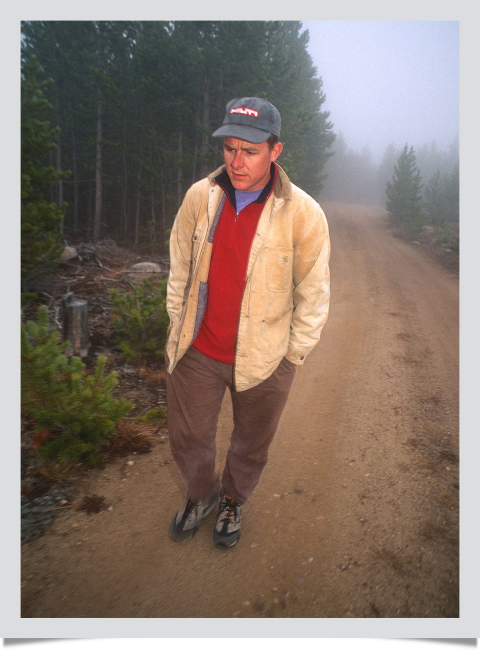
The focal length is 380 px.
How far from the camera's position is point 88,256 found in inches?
384

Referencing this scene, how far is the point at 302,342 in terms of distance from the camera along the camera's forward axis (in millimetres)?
2002

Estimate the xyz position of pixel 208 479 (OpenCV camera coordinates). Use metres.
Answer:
(-0.19, 0.93, 2.29)

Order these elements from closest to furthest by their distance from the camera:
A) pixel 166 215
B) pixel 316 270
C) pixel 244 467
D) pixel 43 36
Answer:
pixel 316 270 → pixel 244 467 → pixel 43 36 → pixel 166 215

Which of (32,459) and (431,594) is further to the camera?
(32,459)

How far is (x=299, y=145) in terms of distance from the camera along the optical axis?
14648 millimetres

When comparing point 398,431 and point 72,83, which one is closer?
point 398,431

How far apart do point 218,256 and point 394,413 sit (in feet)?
9.43

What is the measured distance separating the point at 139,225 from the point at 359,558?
69.1ft

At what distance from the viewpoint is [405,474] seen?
2.94 m

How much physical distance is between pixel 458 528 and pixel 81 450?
255 cm

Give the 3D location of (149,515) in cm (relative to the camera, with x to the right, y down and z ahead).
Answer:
(-58, 121, 241)

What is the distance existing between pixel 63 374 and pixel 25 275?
10.7 ft

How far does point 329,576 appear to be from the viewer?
207 cm

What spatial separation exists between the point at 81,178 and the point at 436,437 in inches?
915

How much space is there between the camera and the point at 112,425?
2.66m

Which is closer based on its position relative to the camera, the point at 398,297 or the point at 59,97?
the point at 398,297

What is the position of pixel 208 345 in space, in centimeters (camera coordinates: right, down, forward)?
(-17, 11, 202)

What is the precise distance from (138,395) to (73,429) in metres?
1.24

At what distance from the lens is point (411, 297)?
27.9 ft

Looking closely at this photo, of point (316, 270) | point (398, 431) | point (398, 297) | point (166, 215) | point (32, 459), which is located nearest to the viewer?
point (316, 270)

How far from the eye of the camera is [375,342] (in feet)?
19.2

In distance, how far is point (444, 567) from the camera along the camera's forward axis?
2.16m
